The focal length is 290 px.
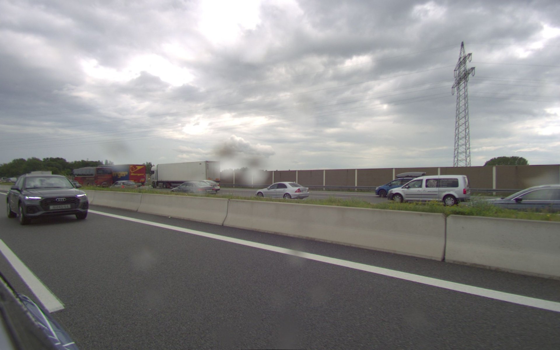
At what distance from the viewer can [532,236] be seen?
435 cm

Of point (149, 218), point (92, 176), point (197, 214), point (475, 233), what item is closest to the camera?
point (475, 233)

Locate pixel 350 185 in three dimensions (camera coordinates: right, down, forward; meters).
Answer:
(10.22, 1.58, 39.71)

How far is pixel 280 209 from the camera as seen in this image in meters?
7.57

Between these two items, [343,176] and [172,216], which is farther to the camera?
[343,176]

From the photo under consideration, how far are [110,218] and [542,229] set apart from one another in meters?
12.3

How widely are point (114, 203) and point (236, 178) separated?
40.3 m

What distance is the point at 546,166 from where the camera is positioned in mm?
26907

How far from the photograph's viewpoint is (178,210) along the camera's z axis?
10746 millimetres

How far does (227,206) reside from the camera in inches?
354

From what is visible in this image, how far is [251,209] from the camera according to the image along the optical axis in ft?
27.3

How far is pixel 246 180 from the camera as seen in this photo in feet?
175

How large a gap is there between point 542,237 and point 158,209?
11415 millimetres

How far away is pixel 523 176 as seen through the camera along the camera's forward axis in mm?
27941

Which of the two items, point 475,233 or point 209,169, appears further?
point 209,169

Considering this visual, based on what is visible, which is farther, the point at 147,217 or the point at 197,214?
the point at 147,217

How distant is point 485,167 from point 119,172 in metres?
50.3

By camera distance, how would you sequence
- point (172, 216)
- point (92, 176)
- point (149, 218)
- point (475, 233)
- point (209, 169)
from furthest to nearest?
point (92, 176) > point (209, 169) > point (149, 218) > point (172, 216) > point (475, 233)

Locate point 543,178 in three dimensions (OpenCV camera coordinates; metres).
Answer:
(24.82, 0.38, 27.01)

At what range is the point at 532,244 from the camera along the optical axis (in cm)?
434

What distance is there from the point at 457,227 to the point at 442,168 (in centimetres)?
3155

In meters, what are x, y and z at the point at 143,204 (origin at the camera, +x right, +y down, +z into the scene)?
(-5.82, 1.30, 12.77)

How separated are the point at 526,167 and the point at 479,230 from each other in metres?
30.9
